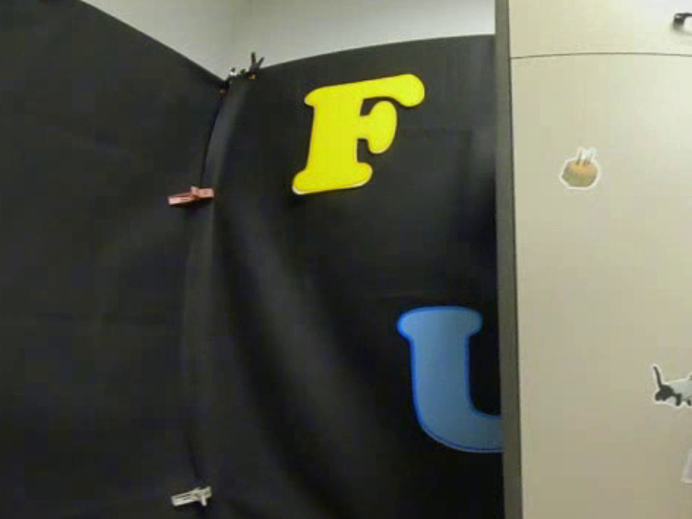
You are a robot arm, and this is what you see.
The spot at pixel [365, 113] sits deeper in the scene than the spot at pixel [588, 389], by 621 millimeters.
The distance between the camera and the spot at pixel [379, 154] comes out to 953 millimeters.
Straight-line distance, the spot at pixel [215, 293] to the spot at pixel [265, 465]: 410 millimeters.
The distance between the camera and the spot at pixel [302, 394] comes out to 910 millimeters.
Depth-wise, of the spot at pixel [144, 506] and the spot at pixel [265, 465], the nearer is the spot at pixel [144, 506].
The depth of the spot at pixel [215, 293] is 962 millimeters.
